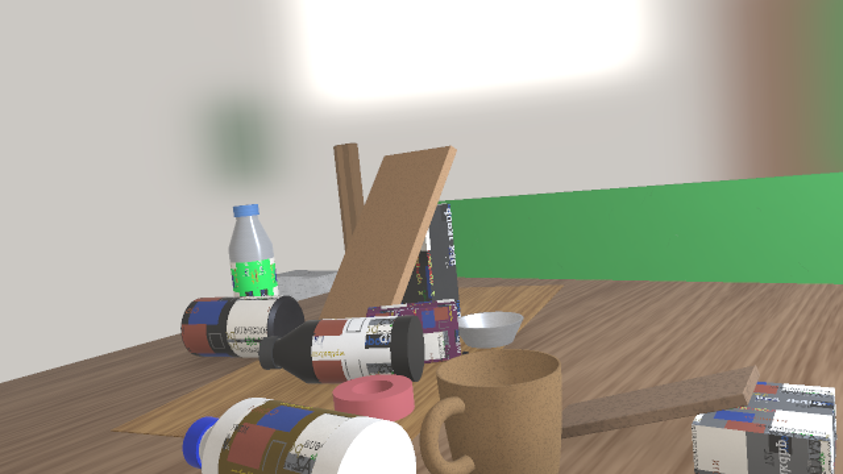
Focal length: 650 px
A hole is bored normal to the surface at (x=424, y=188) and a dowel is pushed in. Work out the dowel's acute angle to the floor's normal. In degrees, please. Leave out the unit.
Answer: 57
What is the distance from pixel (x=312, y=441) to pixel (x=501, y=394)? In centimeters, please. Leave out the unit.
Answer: 10.2
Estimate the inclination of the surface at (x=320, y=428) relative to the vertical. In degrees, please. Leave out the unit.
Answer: 72
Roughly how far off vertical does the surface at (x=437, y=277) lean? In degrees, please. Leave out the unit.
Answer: 0
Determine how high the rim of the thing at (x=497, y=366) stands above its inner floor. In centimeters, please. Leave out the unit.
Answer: 5.4
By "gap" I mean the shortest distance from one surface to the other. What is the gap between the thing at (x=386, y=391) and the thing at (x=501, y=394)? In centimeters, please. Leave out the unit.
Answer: 8.1
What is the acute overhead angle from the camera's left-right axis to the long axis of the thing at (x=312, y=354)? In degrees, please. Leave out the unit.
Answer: 14
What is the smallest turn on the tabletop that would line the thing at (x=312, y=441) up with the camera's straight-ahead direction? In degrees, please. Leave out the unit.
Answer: 54
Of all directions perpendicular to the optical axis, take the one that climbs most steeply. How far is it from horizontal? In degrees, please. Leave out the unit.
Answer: 85
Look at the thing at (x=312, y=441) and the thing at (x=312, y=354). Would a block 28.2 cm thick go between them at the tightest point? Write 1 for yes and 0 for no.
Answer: 0
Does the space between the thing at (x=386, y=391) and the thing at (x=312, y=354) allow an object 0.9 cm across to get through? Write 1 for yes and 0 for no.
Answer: 1
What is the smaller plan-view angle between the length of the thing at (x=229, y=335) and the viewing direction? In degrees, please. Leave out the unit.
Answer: 67
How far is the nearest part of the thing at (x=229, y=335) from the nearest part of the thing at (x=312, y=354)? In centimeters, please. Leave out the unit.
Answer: 4.7
